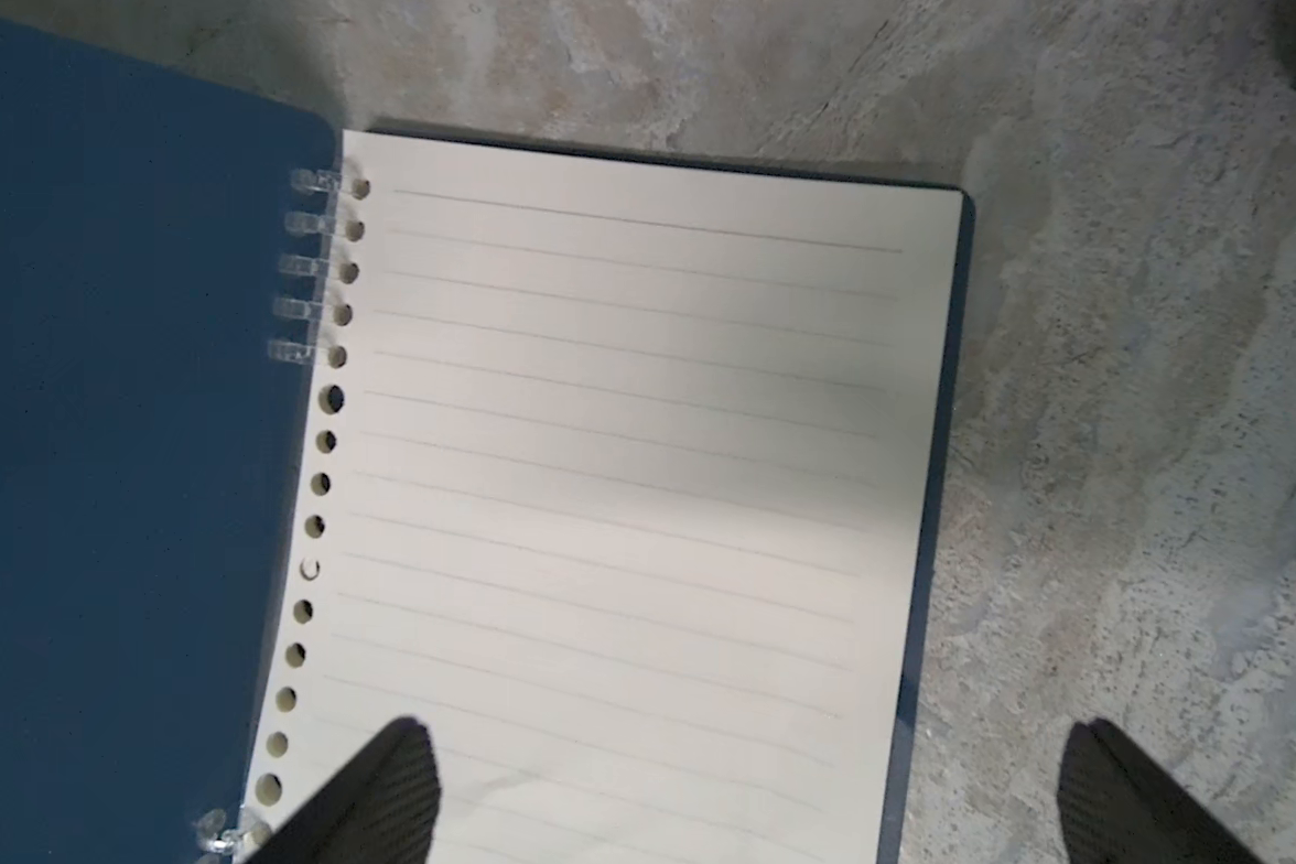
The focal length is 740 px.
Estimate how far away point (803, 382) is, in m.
0.17
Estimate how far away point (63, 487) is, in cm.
13.2
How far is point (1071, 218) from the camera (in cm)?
16.2
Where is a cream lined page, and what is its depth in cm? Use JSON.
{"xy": [626, 467], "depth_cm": 17.4}
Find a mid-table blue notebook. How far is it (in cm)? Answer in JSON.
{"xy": [75, 568], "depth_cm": 13.6}
